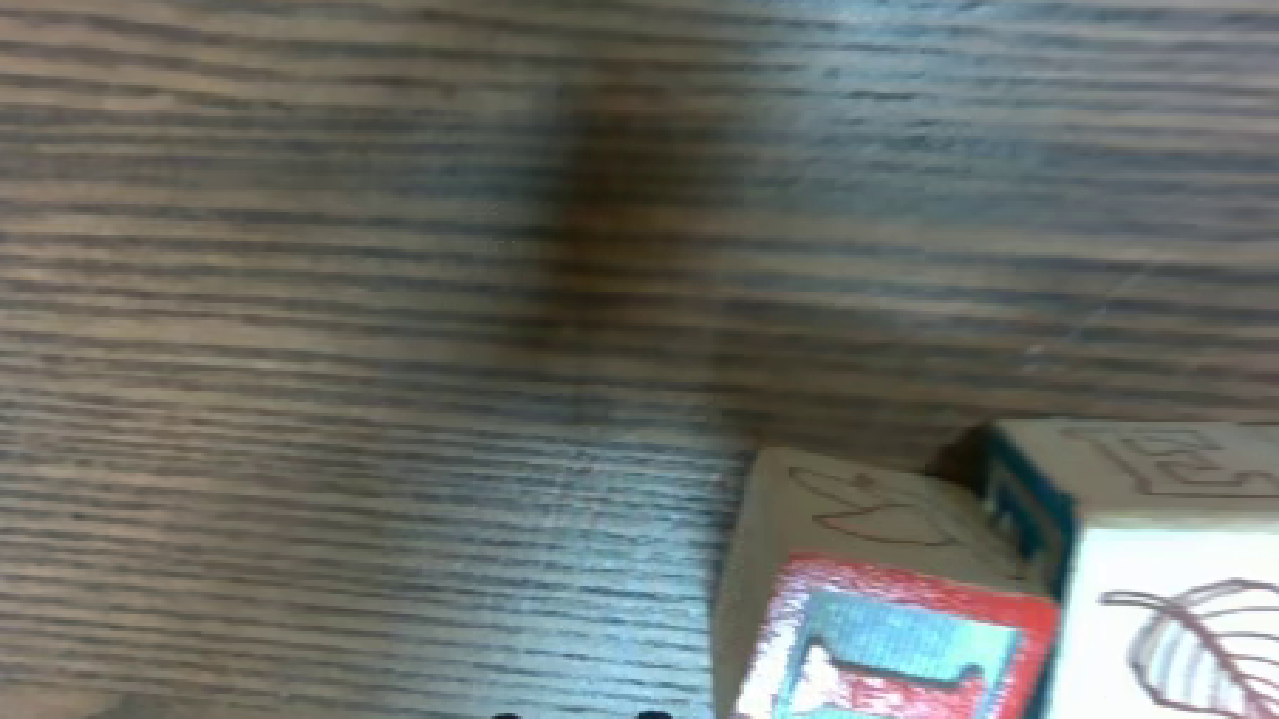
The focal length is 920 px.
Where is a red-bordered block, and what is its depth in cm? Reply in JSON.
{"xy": [898, 655], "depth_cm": 9.6}
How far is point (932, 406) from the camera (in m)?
0.118
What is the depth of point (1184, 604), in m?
0.092
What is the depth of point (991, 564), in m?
0.099
